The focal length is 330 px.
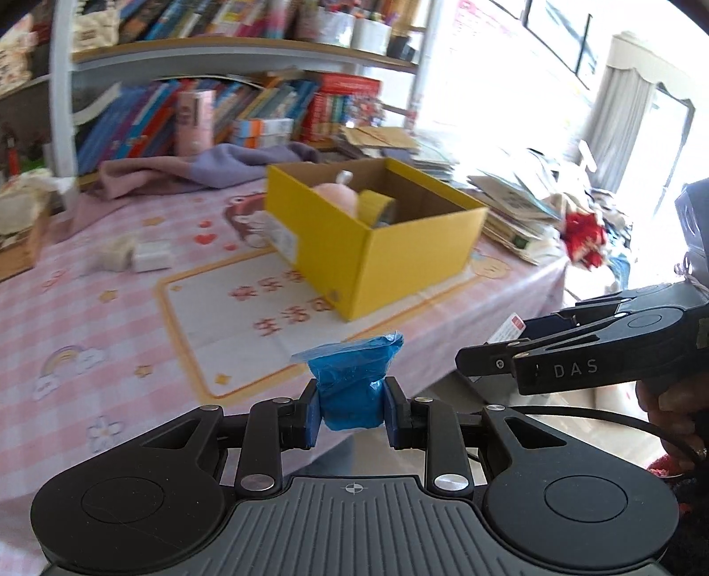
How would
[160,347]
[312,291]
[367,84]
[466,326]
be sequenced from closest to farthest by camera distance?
1. [160,347]
2. [312,291]
3. [466,326]
4. [367,84]

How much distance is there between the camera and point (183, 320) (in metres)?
0.33

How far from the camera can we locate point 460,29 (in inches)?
41.98

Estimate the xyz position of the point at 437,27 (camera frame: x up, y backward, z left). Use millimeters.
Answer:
(831, -705, -242)

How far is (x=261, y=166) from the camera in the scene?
0.67 meters

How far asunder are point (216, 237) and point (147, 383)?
27.2 cm

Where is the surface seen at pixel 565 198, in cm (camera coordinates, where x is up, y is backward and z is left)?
(59.4, -149.4, -115.1)

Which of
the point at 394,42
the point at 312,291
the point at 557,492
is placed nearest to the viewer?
the point at 557,492

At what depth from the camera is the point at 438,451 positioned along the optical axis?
0.07 meters

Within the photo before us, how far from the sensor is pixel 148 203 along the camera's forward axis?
1.733 feet

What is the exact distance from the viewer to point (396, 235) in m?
0.33

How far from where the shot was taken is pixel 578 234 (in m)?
1.46

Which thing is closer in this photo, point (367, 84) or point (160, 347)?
point (160, 347)

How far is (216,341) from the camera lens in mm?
320

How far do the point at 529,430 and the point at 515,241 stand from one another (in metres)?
0.64

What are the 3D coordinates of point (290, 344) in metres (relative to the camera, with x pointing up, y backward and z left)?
(-0.040, -0.337, 0.069)

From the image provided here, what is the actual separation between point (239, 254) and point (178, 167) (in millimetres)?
279

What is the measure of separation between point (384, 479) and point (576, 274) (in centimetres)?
176.3

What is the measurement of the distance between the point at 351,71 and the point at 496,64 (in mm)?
950

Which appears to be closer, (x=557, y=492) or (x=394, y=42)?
(x=557, y=492)

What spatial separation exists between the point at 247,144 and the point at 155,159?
24.7 centimetres

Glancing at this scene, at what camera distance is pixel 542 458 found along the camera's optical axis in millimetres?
62

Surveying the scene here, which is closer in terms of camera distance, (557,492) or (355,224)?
(557,492)
